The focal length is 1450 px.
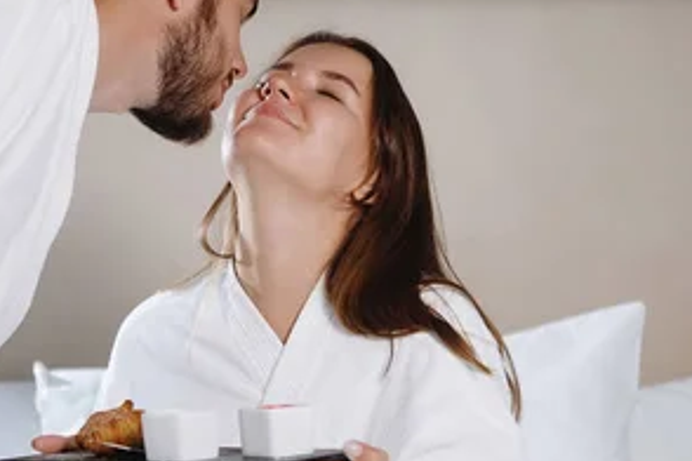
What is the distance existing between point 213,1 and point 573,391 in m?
1.00

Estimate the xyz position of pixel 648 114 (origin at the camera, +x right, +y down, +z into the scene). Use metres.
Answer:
(0.59, -0.23, 2.86)

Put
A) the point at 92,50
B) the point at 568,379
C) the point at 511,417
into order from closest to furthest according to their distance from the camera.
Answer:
the point at 92,50 < the point at 511,417 < the point at 568,379

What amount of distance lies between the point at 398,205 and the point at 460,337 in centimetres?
24

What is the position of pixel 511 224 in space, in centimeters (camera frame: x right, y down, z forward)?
(32, -1, 285)

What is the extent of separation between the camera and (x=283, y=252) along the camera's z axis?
74.1 inches

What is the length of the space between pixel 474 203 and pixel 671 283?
1.37 ft

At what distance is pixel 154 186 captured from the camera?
2.84m

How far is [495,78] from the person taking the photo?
2.85 meters

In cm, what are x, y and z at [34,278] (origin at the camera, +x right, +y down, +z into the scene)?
(-31, 5, 144)

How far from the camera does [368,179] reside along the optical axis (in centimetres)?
193

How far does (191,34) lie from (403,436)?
0.53 meters

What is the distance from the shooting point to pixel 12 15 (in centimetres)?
134

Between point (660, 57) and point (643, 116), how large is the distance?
0.12m

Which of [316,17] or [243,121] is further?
[316,17]

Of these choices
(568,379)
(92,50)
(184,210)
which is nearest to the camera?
(92,50)

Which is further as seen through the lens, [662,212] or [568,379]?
[662,212]

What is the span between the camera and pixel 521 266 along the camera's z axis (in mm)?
2853

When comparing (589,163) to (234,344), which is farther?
(589,163)

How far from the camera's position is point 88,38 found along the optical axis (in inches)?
56.1

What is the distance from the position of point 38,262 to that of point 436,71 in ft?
5.05

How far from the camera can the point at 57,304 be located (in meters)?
2.82

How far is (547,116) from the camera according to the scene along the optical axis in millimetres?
2851
